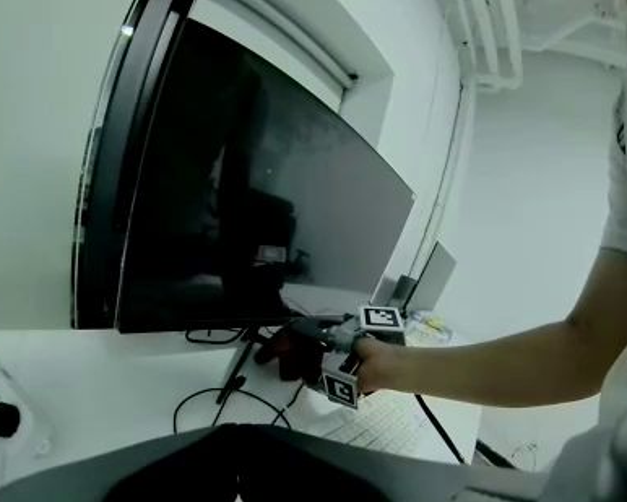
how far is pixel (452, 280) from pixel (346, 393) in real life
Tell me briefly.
Going straight from pixel (346, 393) to pixel (452, 280) covers 1947 millimetres.
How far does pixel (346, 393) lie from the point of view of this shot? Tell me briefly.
The range from the camera to pixel (346, 393) is 309 millimetres.
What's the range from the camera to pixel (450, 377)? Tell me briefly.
Looking through the camera, pixel (450, 377) is about 268 millimetres away.
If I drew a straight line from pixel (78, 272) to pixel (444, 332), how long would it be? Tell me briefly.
distance from pixel (78, 272) to pixel (444, 332) is roughly 1447 millimetres
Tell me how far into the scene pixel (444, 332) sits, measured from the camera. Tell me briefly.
The camera's distance to pixel (444, 332) comes out to 1140 millimetres.
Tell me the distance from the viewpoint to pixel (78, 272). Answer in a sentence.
Seen from the camera, pixel (78, 272) lies at a depth of 430 millimetres.
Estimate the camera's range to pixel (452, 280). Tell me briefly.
Pixel (452, 280) sits 1947 millimetres from the camera.
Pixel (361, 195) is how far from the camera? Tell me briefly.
The scene depth at pixel (361, 195) is 486 millimetres.
